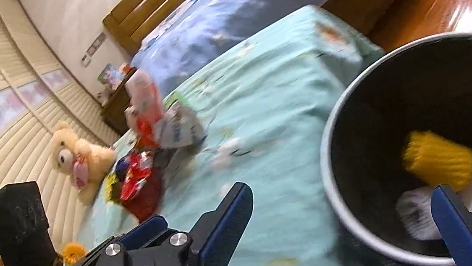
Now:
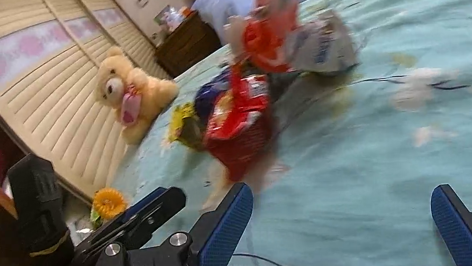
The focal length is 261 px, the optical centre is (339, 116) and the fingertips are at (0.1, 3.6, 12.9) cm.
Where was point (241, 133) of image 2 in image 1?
[136, 195]
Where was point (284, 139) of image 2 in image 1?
[166, 196]
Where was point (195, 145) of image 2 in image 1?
[124, 203]
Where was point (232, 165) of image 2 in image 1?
[140, 217]
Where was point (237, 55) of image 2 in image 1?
[137, 135]
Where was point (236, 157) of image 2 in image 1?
[141, 211]
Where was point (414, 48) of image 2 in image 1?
[235, 121]
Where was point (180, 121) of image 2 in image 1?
[110, 186]
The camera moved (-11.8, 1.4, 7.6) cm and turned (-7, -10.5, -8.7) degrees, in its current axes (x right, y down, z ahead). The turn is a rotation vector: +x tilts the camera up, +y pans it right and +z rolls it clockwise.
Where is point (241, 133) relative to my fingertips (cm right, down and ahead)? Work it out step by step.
Match in image 1: (136, 195)
Lens distortion: too large to triangulate
Depth by eye ≈ 18.9 cm
Right of the camera ≈ -7.5 cm
Down from the camera ≈ 1.3 cm
Offset = (right, down, depth) − fingertips = (-7.5, 1.3, 18.9) − (0.1, 3.6, 12.9) = (-7.6, -2.3, 6.0) cm
Would the fingertips close on that exact spot? no
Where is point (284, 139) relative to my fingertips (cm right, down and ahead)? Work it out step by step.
Match in image 1: (166, 196)
Lens distortion: too large to triangulate
Depth by eye ≈ 21.2 cm
Right of the camera = (x − centre x) × depth / focal length = (284 − 339) × 21.2 / 261 = -4.5 cm
Down from the camera = (y − centre y) × depth / focal length = (139 − 116) × 21.2 / 261 = 1.9 cm
Offset = (right, down, depth) − fingertips = (-4.5, 1.9, 21.2) − (0.1, 3.6, 12.9) = (-4.6, -1.7, 8.3) cm
Would the fingertips close on that exact spot? no
